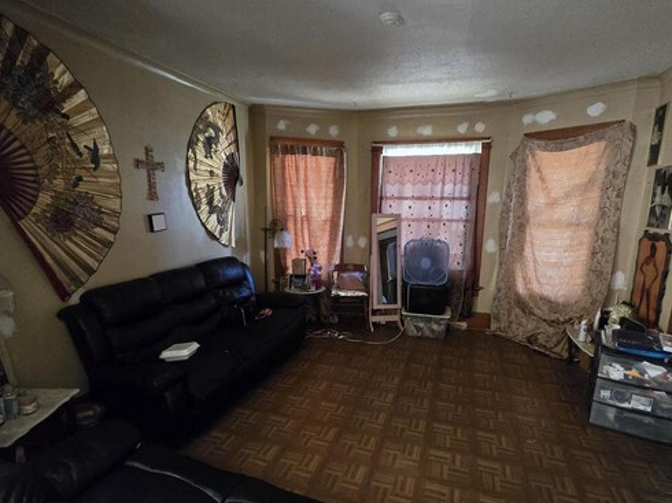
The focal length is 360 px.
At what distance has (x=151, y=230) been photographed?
115 inches

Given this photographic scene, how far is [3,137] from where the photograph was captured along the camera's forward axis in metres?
2.02

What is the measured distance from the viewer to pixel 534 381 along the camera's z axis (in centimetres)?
281

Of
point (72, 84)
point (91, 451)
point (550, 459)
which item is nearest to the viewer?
point (91, 451)

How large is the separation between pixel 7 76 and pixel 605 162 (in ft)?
13.6

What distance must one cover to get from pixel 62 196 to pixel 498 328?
394 centimetres

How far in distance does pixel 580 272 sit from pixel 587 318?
1.43 feet

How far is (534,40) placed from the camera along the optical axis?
2.19 m

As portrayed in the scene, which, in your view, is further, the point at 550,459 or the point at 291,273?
the point at 291,273

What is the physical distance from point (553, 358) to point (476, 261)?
126 cm

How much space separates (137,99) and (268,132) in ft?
5.09

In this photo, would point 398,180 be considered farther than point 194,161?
Yes

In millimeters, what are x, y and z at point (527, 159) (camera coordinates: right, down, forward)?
(1927, -900, 3527)

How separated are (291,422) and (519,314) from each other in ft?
8.64

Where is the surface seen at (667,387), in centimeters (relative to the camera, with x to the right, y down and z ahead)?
(206, 85, 200)

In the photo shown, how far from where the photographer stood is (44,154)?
2204 mm

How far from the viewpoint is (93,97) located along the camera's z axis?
2.51 meters

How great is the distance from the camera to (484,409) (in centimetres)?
245

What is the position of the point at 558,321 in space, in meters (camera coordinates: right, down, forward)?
(2.18, 0.69, 3.27)

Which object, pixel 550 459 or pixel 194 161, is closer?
pixel 550 459

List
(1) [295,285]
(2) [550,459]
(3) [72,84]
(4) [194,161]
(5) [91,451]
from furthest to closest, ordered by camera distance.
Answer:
1. (1) [295,285]
2. (4) [194,161]
3. (3) [72,84]
4. (2) [550,459]
5. (5) [91,451]

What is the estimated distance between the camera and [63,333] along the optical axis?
7.52ft

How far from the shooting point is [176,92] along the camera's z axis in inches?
126
